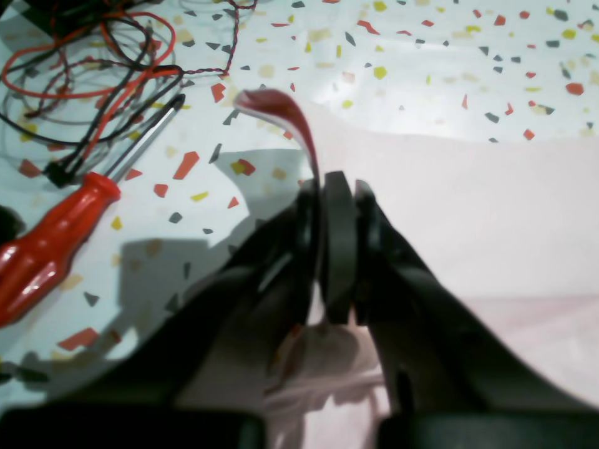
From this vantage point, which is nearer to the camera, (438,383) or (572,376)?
(438,383)

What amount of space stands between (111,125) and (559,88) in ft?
1.00

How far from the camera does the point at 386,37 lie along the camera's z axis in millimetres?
250

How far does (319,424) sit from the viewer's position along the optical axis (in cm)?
14.4

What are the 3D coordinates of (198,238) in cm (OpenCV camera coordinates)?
(-5.3, 0.8, 18.9)

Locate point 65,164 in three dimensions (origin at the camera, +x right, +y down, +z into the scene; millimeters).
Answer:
(-121, -31, 188)

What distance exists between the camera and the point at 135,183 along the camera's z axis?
20.3 cm

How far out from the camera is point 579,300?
6.49 inches

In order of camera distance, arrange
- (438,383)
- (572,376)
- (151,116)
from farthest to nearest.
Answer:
(151,116)
(572,376)
(438,383)

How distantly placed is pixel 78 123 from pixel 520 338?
27.8 centimetres

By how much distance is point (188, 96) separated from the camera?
9.07 inches

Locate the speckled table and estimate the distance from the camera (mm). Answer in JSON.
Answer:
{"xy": [488, 62], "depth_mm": 240}

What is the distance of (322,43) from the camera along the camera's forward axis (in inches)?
9.78

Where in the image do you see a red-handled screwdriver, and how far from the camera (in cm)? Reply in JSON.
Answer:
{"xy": [39, 256], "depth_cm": 16.5}

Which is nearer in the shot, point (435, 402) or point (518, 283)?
point (435, 402)

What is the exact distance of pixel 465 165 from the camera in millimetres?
196

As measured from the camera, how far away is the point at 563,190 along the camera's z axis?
0.619 feet

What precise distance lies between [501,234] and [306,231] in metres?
0.14

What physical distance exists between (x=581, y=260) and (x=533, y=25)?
8.01 inches
